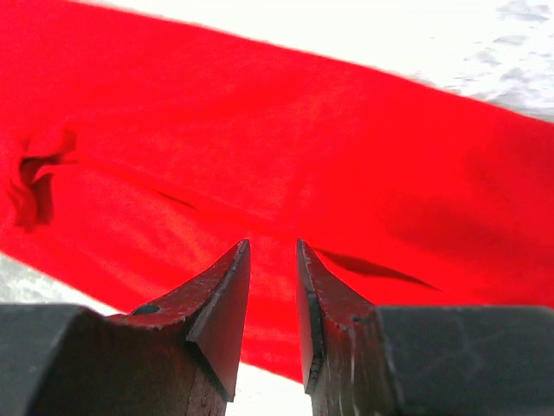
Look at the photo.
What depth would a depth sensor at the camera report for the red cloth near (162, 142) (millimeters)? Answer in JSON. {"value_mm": 218}
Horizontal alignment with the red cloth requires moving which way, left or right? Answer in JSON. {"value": "left"}
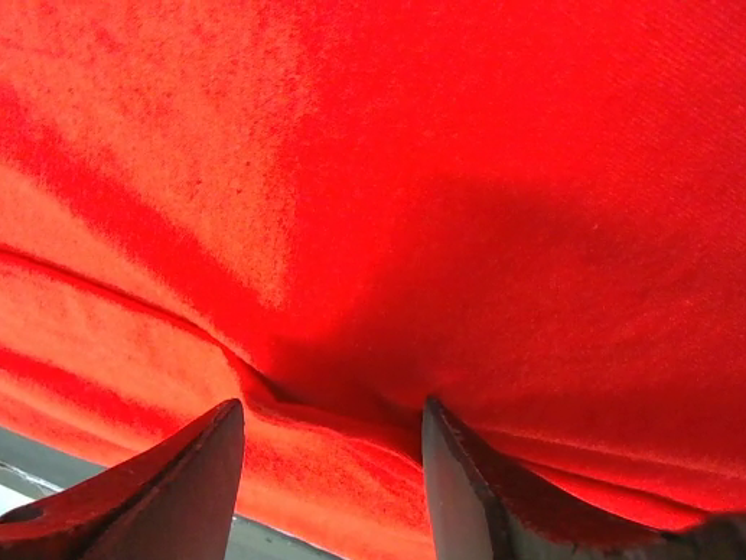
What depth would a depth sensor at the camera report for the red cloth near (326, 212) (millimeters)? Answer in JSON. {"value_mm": 112}
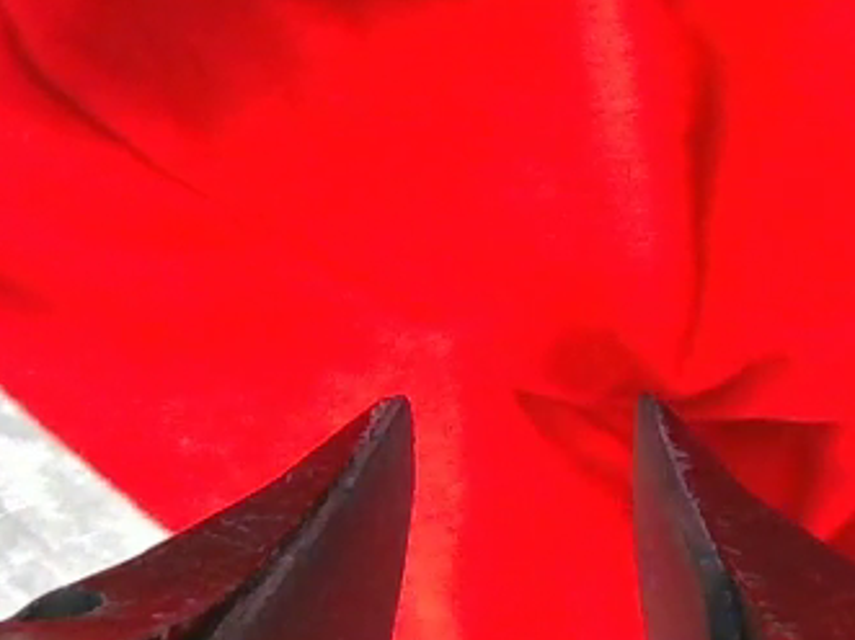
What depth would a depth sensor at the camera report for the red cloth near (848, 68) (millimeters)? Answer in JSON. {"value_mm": 131}
